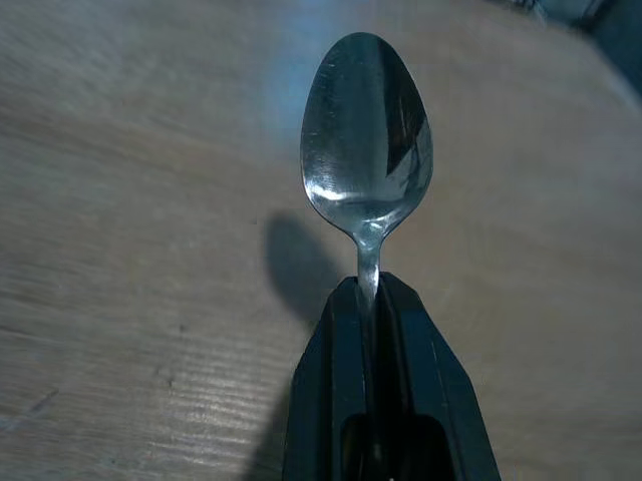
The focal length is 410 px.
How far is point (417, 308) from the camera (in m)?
0.095
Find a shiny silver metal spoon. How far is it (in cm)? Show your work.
Pixel: (366, 144)
Endpoints: (303, 175), (430, 175)
Size in pixels = 430 - 303 = 127 px
Actual size ≈ 3.6 cm
Distance = focal length × actual size / size in pixels = 410 × 3.6 / 127 = 11.6 cm
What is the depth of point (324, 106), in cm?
12.4
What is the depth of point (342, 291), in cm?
11.4
